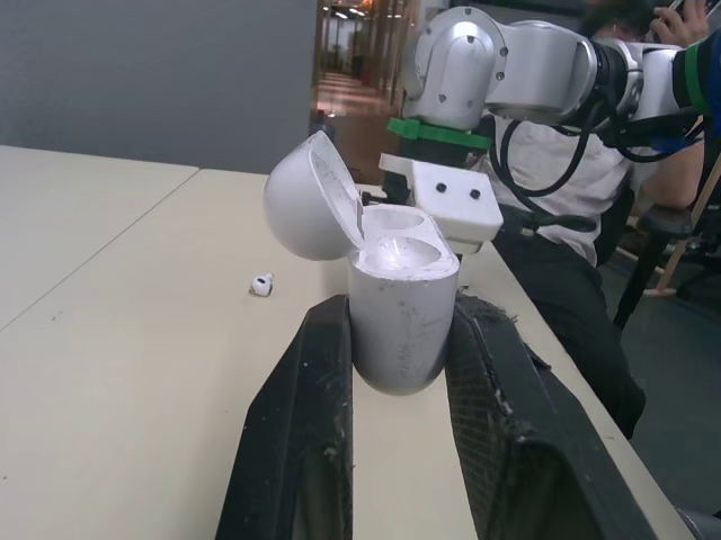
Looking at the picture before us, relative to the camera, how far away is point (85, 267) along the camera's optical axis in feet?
1.108

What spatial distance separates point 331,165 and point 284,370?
41mm

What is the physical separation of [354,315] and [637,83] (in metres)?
0.326

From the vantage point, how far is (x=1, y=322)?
10.54 inches

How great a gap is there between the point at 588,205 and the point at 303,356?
1074mm

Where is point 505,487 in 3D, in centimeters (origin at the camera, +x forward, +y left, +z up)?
(6.3, -2.0, -3.0)

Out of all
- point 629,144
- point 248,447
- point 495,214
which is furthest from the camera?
point 629,144

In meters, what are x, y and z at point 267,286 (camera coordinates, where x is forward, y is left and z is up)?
(0.321, 0.069, -0.009)

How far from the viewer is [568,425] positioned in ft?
0.200

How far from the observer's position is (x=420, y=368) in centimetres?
8.3

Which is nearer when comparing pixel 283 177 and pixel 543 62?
pixel 283 177

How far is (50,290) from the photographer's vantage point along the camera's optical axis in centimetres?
30.3

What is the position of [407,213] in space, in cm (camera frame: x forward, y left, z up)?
(10.1, -1.0, 1.4)

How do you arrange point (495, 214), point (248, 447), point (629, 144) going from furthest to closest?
point (629, 144)
point (495, 214)
point (248, 447)

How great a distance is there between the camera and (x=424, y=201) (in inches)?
9.39

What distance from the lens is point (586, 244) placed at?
3.239 ft

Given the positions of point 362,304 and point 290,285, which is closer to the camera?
point 362,304

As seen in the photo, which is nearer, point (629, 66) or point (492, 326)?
point (492, 326)

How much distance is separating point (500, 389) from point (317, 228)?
0.041 meters

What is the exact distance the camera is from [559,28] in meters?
0.267

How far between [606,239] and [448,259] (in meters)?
1.098

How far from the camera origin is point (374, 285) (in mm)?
76
